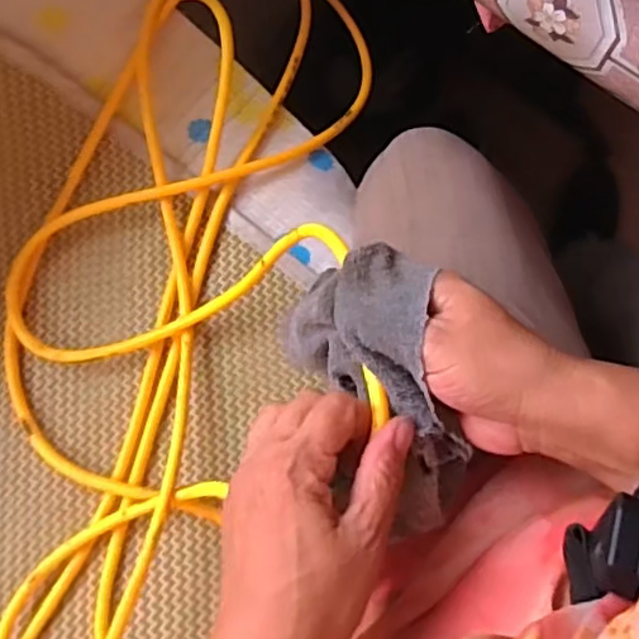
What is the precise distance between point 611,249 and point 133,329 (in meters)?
0.634

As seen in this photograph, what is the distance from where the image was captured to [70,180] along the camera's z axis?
0.541 metres

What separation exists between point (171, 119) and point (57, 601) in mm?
322

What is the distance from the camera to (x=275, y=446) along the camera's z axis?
34.9 centimetres

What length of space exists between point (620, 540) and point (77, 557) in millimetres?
367

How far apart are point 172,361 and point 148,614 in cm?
16.0

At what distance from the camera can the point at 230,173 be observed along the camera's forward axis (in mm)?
531

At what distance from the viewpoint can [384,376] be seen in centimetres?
36.0

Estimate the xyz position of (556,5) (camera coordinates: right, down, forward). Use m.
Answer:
(0.129, -0.170, 0.359)

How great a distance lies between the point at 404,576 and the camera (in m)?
0.396

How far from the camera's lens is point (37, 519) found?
1.816ft

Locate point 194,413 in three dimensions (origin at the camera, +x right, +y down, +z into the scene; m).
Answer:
(-0.079, 0.056, 0.533)

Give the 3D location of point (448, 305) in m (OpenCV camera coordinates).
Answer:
(0.063, -0.008, 0.348)

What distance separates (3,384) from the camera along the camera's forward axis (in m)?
0.553

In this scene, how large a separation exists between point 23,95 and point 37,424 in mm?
220

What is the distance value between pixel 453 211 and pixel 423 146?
0.052 meters

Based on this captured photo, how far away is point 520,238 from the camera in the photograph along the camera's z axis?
0.475 meters

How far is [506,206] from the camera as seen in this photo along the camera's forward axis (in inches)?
18.63
